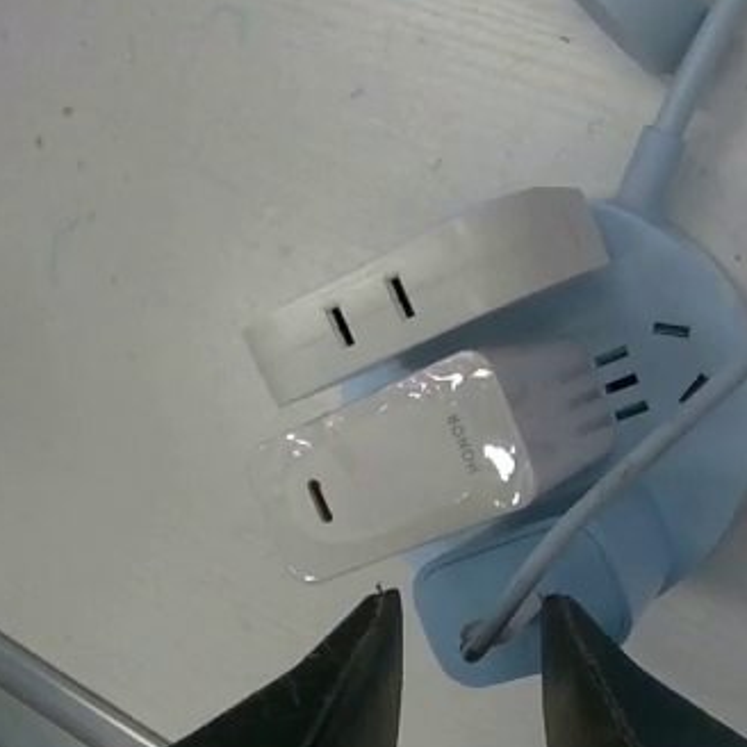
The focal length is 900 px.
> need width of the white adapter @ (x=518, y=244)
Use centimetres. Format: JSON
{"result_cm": 1.6}
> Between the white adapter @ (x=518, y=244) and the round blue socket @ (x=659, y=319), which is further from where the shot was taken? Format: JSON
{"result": "round blue socket"}
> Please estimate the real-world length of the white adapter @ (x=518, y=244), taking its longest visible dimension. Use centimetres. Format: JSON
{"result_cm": 6.5}
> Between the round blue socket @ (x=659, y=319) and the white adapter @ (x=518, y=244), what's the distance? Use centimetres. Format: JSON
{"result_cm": 5.2}
